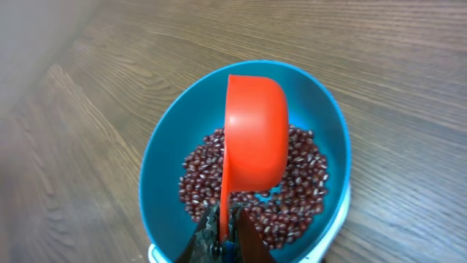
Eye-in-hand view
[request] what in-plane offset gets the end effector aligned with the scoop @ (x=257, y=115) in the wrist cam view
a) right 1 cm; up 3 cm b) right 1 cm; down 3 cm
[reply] a)
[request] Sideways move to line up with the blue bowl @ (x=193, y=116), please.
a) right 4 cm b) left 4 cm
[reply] b)
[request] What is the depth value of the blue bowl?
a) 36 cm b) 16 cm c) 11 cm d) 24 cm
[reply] d)
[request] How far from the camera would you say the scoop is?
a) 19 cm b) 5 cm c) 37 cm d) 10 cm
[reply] d)
